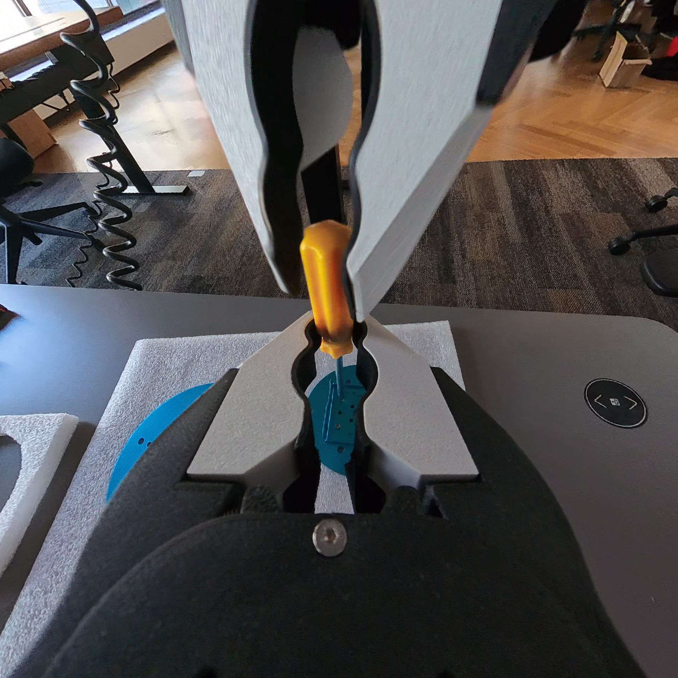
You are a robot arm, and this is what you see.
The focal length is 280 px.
<question>Is the surface at (528,488) nearer the camera than the surface at (160,55), or is it the reverse?</question>
<answer>The surface at (528,488)</answer>
<question>The surface at (663,310) closer than 200 centimetres to the lens?</question>
<answer>Yes</answer>
<question>Distance of the surface at (352,256) from the lens?</question>
<answer>Around 7.7 centimetres</answer>
<question>How far away from the viewer does the surface at (616,76) sit?</question>
<answer>Around 195.5 centimetres</answer>
<question>Give me the depth of the surface at (302,447).</question>
<answer>Around 7.1 centimetres</answer>
<question>Estimate how far from the lens the surface at (169,101) is.</question>
<answer>Around 277.0 centimetres</answer>
<question>What is the true 3D distance from the surface at (528,488) to the surface at (352,256)?</question>
<answer>Around 6.8 centimetres</answer>
